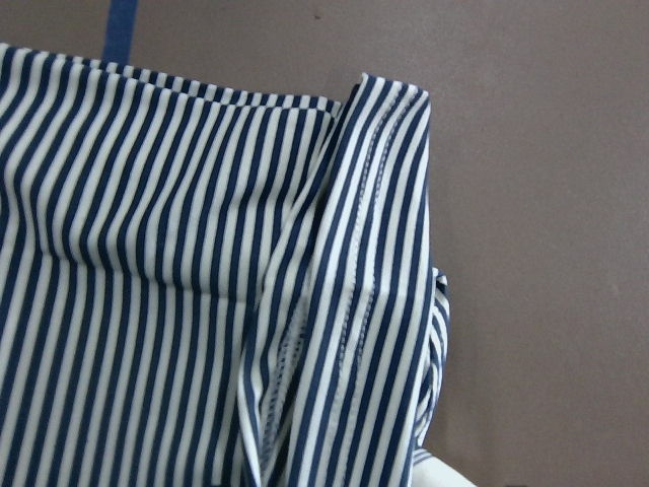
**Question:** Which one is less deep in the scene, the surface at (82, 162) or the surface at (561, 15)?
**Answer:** surface at (82, 162)

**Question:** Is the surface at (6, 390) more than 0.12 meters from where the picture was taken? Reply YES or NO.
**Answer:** YES

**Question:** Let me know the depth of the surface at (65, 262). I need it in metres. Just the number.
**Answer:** 0.160

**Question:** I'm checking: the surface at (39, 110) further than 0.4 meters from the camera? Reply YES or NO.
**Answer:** NO

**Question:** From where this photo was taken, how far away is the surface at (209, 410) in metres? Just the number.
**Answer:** 0.158

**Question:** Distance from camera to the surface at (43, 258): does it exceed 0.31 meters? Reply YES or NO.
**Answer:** NO

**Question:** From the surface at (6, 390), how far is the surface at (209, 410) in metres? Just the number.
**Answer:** 0.065

